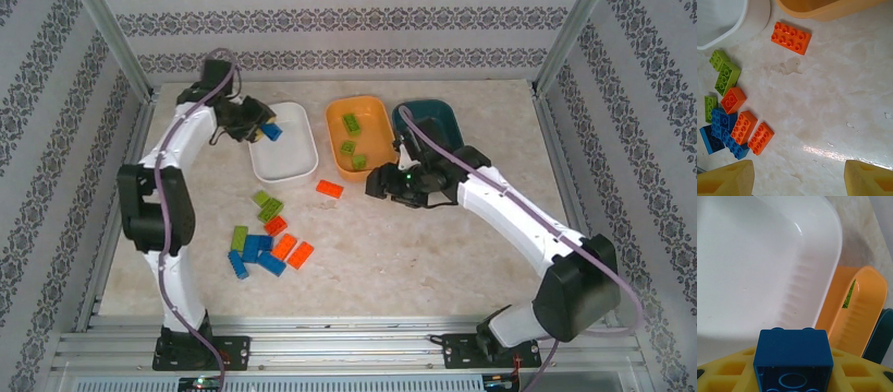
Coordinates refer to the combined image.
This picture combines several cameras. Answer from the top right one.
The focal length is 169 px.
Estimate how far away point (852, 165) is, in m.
0.082
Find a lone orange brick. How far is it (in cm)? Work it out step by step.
Location: (790, 38)
Endpoints: (786, 48), (794, 27)
Span in the image = sqrt((794 - 786)**2 + (48 - 27)**2) = 22 px
Actual span ~ 3.2 cm
Depth = focal length * actual span / span in the image = 169 * 3.2 / 22 = 24.6 cm
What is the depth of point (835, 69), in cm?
23.7
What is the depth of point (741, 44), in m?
0.324
